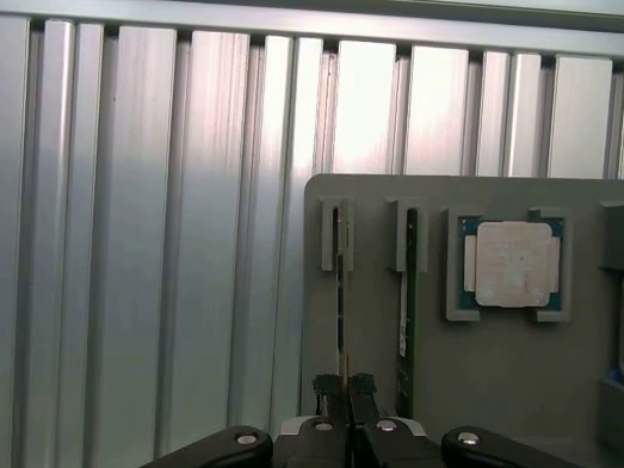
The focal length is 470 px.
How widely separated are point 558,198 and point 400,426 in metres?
0.190

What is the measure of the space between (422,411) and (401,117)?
0.524 feet

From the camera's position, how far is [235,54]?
0.258 m

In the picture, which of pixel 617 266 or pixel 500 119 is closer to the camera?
pixel 617 266

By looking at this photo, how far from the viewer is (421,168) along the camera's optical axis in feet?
0.843

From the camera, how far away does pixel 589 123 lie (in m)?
0.258

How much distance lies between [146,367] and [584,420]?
0.789 feet

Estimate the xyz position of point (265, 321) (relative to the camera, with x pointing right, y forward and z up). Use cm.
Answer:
(-2.5, 25.7, -4.8)

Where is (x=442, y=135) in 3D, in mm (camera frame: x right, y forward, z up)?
(71, 258, 54)

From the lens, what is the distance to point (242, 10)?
257mm

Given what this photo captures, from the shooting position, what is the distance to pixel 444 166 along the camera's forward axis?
0.257m

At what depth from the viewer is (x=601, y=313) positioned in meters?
0.248

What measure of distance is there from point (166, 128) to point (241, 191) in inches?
2.09

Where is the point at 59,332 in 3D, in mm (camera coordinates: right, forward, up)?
(-139, 256, -54)

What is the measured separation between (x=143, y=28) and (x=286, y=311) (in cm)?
17.3

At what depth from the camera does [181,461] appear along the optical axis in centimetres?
9.0

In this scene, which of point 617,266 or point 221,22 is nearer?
point 617,266

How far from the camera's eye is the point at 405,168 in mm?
256

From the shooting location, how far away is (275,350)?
0.256 metres
